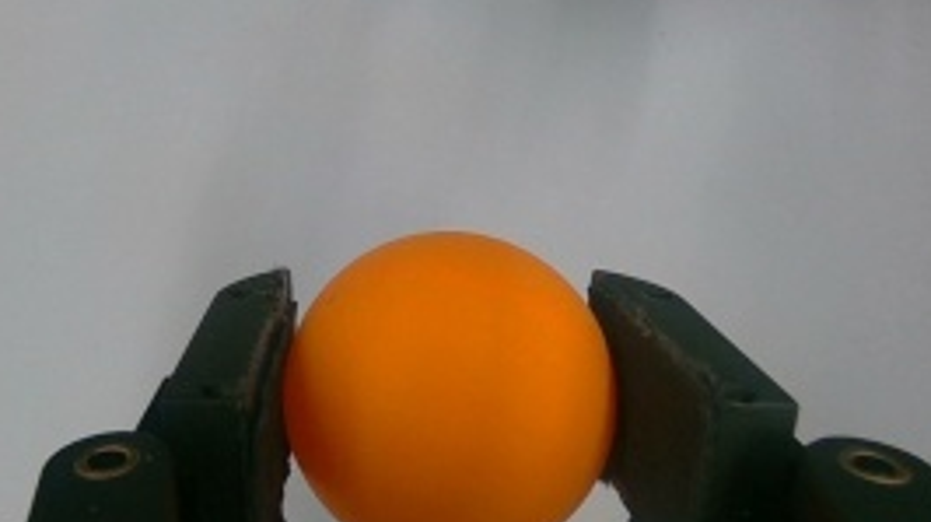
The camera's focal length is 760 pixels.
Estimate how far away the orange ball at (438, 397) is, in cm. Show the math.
Actual span ≈ 3.4 cm
Endpoints: (285, 397), (614, 397)
Span in pixels = 614 - 285 = 329 px
Distance = focal length * actual span / span in pixels = 760 * 3.4 / 329 = 7.9 cm
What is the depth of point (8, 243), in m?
0.367
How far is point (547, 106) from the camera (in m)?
0.334
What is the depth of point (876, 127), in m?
0.302
